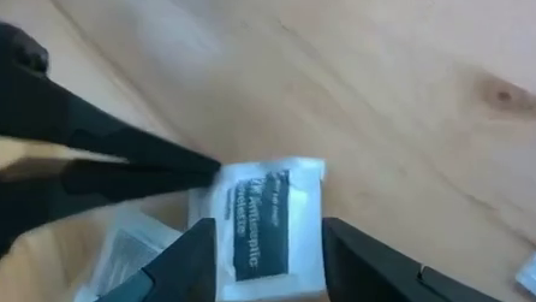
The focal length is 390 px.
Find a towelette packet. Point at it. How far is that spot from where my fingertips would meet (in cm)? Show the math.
Where the fingertips would meet: at (278, 240), depth ≈ 10.9 cm
Towelette packet: at (264, 229), depth ≈ 12.0 cm
Forward = object depth - fingertip depth = 12.0 - 10.9 = 1.1 cm
Right of the fingertips ≈ -0.3 cm
Down from the fingertips ≈ -0.2 cm
Straight-line distance = √(forward² + right² + down²) = √(1.1² + (-0.3)² + (-0.2)²) = 1.2 cm
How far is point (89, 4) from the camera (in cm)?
22.7
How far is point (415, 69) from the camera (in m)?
0.119
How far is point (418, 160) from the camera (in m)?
0.112
